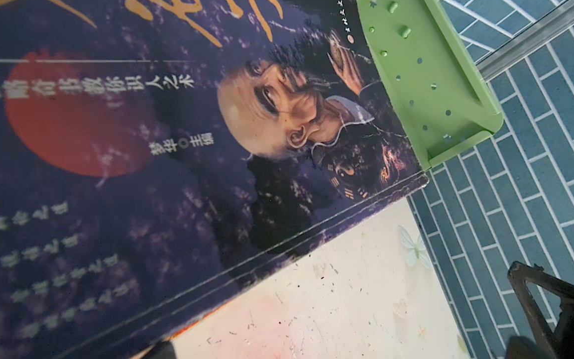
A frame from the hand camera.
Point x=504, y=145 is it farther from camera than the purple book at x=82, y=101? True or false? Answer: true
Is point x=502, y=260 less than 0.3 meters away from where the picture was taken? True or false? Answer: false
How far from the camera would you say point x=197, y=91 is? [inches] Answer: 5.2
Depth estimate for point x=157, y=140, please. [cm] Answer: 11.9
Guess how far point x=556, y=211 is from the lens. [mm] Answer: 572
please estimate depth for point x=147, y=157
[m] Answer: 0.114
